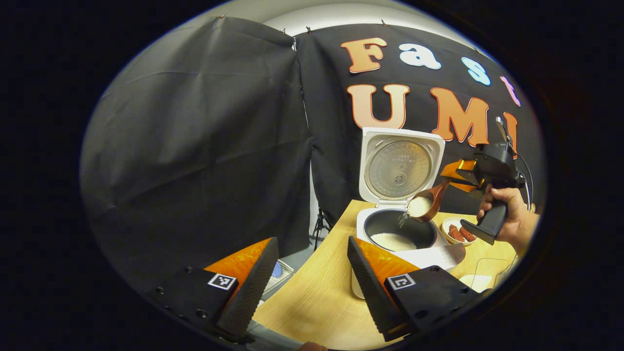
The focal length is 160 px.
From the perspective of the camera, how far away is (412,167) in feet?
1.249

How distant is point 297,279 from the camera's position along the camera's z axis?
0.350m

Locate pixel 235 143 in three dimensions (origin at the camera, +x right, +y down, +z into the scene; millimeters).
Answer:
(-298, -157, 545)

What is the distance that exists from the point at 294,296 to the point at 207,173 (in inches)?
20.38

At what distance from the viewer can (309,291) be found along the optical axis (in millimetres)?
304

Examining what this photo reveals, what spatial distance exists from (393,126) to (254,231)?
932mm

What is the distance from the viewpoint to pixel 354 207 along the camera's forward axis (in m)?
0.767

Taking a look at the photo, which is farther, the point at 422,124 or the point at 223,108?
the point at 422,124

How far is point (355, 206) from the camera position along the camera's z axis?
0.772 m

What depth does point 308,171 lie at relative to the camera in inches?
42.54

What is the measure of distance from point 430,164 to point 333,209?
0.876m

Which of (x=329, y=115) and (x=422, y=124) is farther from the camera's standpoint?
(x=329, y=115)

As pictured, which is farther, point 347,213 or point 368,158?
point 347,213

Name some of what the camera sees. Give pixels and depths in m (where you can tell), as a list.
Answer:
- dark pot (397, 239): 0.421 m
- container (277, 275): 0.950 m
- wooden spoon (425, 203)
- white rice cooker (441, 256)

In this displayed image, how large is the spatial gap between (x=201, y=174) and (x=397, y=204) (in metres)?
0.671

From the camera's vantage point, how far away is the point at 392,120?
0.680 metres

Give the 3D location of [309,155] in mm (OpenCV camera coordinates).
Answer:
(-17, -177, 1039)

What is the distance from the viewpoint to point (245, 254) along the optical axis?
10.6 centimetres
